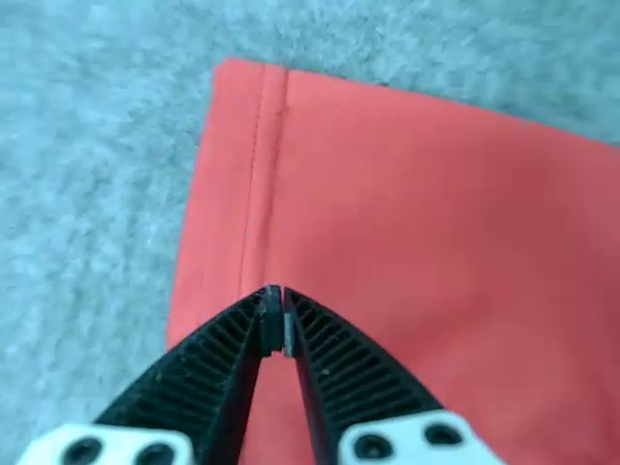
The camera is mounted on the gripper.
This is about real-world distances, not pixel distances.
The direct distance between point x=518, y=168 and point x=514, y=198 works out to 1.0 centimeters.
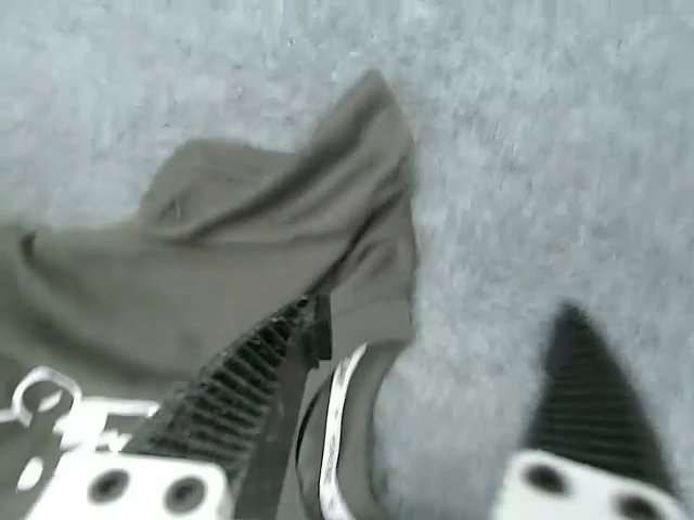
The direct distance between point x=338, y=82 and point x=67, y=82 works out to 12.4 centimeters.
